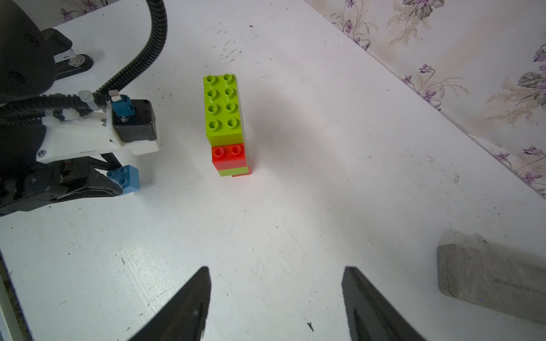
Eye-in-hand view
If the image is read out row by row starting from the top, is the small blue brick seen at (126, 177) reached before the grey flat block seen at (487, 277)?
a. no b. yes
b
In the camera image, which one lacks the other on its right side: the grey flat block seen at (487, 277) or the small blue brick seen at (126, 177)?
a. the small blue brick b. the grey flat block
b
From the camera's perspective, is 'to the left of the grey flat block seen at (487, 277)' a wrong description of where the small blue brick seen at (126, 177) is?
a. no b. yes
a
Working up from the photo's lower edge, would the small blue brick seen at (126, 177) be met sooner than the grey flat block seen at (487, 277)?
a. no b. yes
a
